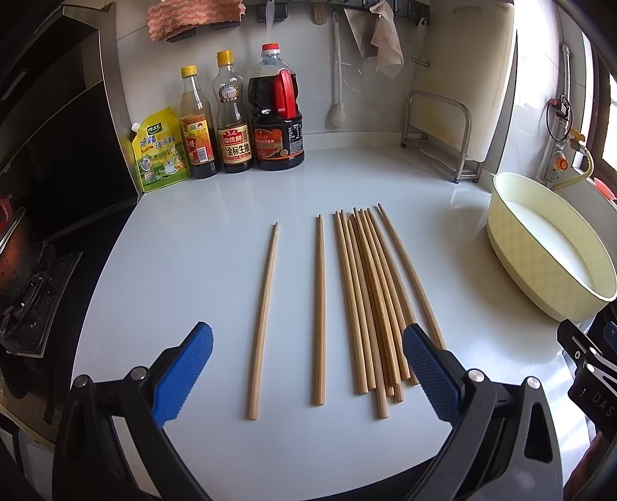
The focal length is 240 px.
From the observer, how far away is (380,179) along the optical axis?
406mm

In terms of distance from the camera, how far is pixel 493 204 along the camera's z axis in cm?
25.1

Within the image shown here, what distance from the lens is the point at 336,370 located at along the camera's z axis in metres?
0.177

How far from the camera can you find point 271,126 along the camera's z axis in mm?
379

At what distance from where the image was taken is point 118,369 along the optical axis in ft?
0.543

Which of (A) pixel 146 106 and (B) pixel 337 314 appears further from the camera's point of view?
(A) pixel 146 106

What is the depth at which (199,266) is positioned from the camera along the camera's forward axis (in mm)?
268

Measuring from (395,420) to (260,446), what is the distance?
104 millimetres

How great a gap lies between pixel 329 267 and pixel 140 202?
0.438 metres

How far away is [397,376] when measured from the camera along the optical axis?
15.9cm

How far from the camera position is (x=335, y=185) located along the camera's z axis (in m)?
0.393

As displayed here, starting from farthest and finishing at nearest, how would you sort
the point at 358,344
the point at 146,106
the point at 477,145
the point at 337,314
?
the point at 146,106 → the point at 477,145 → the point at 337,314 → the point at 358,344

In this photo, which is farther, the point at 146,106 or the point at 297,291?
the point at 146,106

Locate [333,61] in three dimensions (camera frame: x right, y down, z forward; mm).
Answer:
(58, -434, 387)

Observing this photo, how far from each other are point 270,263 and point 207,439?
19.2 cm

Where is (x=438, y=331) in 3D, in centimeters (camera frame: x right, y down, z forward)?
(12.1, 6.8, 18.9)

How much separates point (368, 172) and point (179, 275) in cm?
37.1

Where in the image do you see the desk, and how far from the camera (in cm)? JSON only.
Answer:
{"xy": [185, 238], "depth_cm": 30.8}
